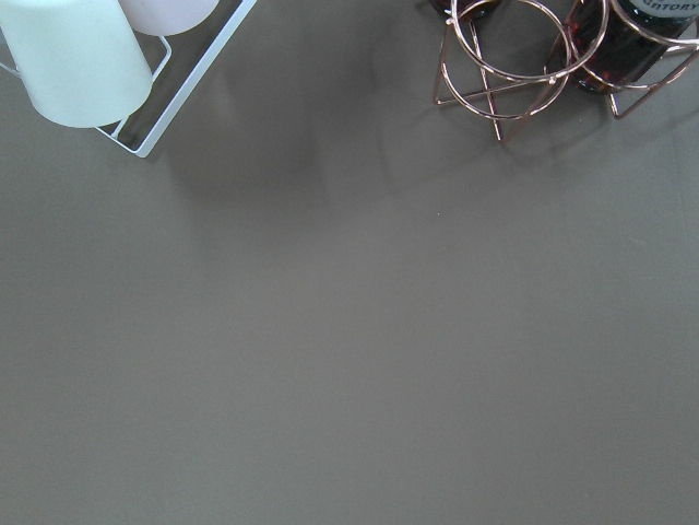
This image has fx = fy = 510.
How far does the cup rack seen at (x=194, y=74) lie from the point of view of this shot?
approximately 41.3 cm
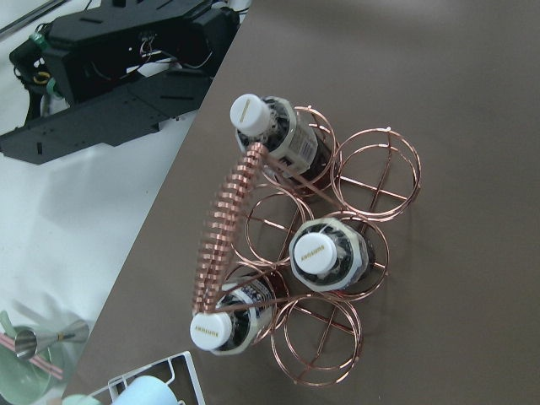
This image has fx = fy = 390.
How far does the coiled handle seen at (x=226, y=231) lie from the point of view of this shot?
approximately 33.8 cm
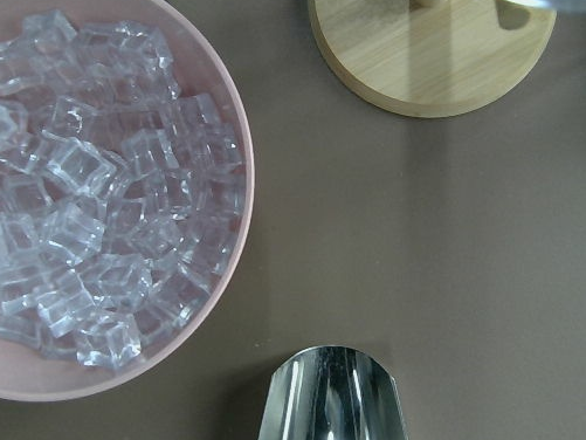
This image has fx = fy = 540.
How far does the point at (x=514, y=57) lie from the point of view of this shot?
approximately 32.1 cm
